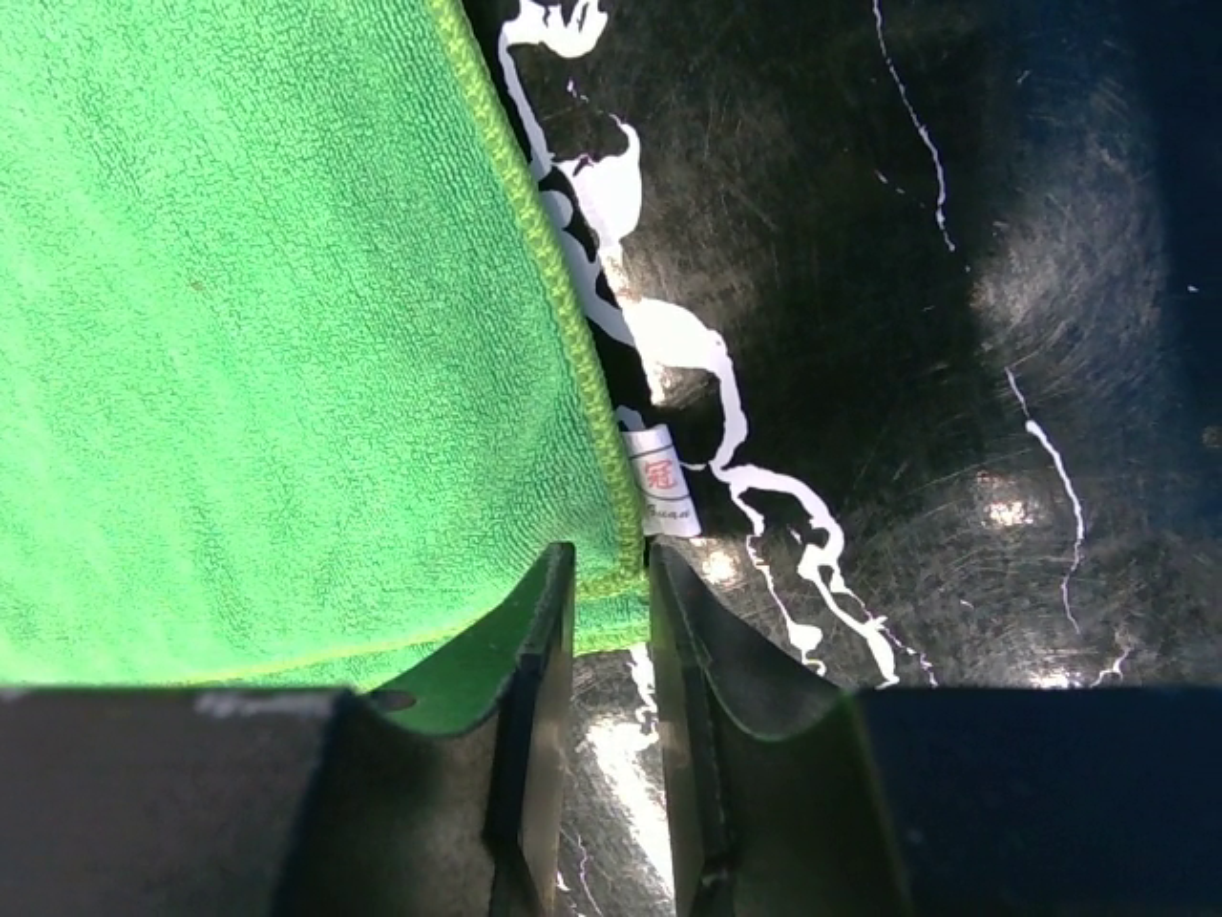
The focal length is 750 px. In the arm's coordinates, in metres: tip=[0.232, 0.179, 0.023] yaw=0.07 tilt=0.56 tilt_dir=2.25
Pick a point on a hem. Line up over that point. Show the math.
Hem: pixel (629, 514)
Where the gripper would land: (623, 544)
Gap right in the picture ≈ 0.001 m
Gap up in the picture ≈ 0.008 m
Picture right, in the arm's axes = (cos(yaw), sin(yaw)) = (cos(0.07), sin(0.07)) = (0.998, 0.070)
Picture up, in the arm's axes = (-sin(yaw), cos(yaw)) = (-0.070, 0.998)
Move = gap right × picture right + gap up × picture up = 0.001 × (0.998, 0.070) + 0.008 × (-0.070, 0.998) = (0.000, 0.008) m
Goal = tip + move = (0.232, 0.179) + (0.000, 0.008) = (0.232, 0.187) m
Length of the move = √(0.000² + 0.008²) = 0.008 m
Lined up to begin with (within 0.02 m)? 0.008 < 0.02, so yes
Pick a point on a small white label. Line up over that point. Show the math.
Small white label: pixel (665, 478)
Where the gripper would land: (623, 544)
Gap right in the picture ≈ 0.007 m
Gap up in the picture ≈ 0.015 m
Picture right, in the arm's axes = (cos(yaw), sin(yaw)) = (cos(0.07), sin(0.07)) = (0.998, 0.070)
Picture up, in the arm's axes = (-sin(yaw), cos(yaw)) = (-0.070, 0.998)
Move = gap right × picture right + gap up × picture up = 0.007 × (0.998, 0.070) + 0.015 × (-0.070, 0.998) = (0.006, 0.015) m
Goal = tip + move = (0.232, 0.179) + (0.006, 0.015) = (0.238, 0.194) m
Length of the move = √(0.006² + 0.015²) = 0.016 m
Lined up to begin with (within 0.02 m)? 0.016 < 0.02, so yes
